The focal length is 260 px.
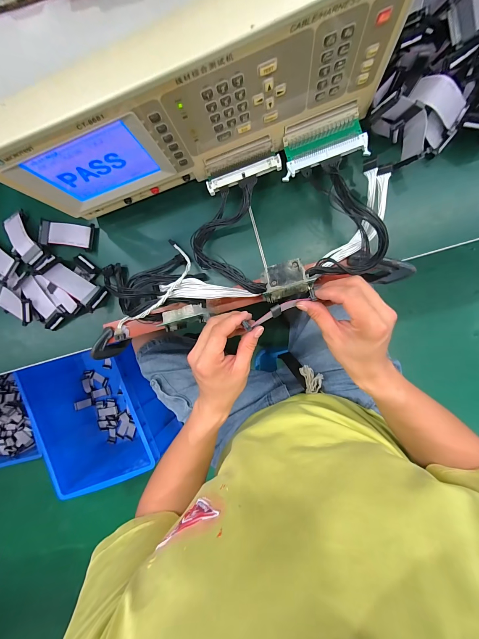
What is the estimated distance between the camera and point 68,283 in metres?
0.398

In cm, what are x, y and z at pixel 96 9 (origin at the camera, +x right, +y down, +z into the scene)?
(-11.7, -25.4, 21.6)

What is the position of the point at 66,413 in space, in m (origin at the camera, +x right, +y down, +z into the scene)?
(-0.761, 0.414, 1.155)

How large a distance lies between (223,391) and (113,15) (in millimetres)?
366

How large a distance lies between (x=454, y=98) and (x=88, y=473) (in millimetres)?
1554

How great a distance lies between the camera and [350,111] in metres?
0.322

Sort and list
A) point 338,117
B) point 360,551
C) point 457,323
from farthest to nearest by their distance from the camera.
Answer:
point 457,323
point 338,117
point 360,551

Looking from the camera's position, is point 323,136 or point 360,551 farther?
point 323,136

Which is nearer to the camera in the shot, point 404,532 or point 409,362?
point 404,532

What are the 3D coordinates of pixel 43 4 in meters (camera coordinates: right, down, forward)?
(-0.165, -0.266, 0.222)

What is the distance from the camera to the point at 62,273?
0.396m

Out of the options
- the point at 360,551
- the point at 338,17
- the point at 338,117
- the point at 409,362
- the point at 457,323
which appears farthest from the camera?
the point at 409,362

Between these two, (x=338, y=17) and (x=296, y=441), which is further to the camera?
(x=296, y=441)

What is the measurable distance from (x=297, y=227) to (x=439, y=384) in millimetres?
1114

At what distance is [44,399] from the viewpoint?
1.089m

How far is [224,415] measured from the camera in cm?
35.3

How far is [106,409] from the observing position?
1260 millimetres

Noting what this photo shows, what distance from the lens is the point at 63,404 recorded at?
1157 millimetres

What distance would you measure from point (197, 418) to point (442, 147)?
48.0 centimetres

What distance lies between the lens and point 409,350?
1.109 meters

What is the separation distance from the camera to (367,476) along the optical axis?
0.830ft

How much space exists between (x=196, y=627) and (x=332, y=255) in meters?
0.376

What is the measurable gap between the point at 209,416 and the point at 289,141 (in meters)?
0.372
